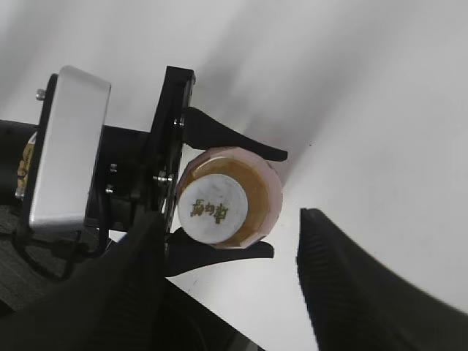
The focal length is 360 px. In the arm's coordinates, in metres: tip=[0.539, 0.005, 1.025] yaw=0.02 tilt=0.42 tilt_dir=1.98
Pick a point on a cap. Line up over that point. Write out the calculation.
Cap: pixel (213, 208)
Spot straight below the gripper: (245, 214)
Offset right in the picture ~ -0.014 m
Offset up in the picture ~ 0.002 m
Picture right, in the arm's axes = (cos(yaw), sin(yaw)) = (cos(0.02), sin(0.02)) = (1.000, 0.020)
Picture up, in the arm's axes = (-sin(yaw), cos(yaw)) = (-0.020, 1.000)
Move = offset right * picture right + offset up * picture up = -0.014 * (1.000, 0.020) + 0.002 * (-0.020, 1.000) = (-0.014, 0.002) m
Goal = tip + move = (0.539, 0.005) + (-0.014, 0.002) = (0.525, 0.007) m
Distance to move = sqrt((-0.014)**2 + 0.002**2) = 0.014 m
Lined up already (within 0.02 m)? 0.014 < 0.02, so yes
